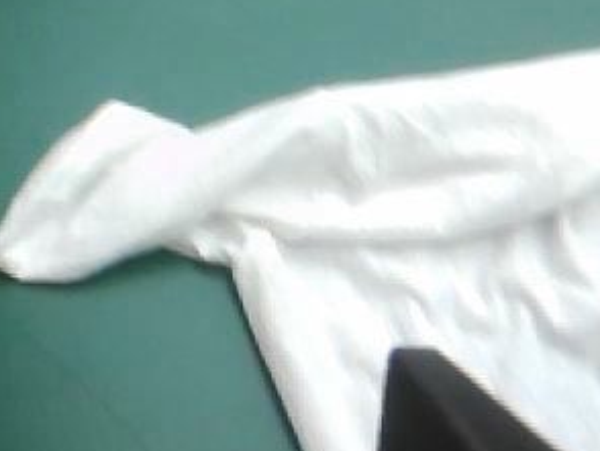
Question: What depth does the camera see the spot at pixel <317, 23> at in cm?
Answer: about 53.8 cm

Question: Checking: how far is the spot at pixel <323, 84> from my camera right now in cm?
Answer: about 52.0 cm

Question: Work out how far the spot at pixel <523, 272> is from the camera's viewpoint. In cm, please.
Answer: about 47.5 cm

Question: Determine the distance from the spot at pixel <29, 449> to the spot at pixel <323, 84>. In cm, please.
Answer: about 23.2 cm

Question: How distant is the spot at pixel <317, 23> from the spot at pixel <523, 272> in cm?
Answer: about 16.8 cm

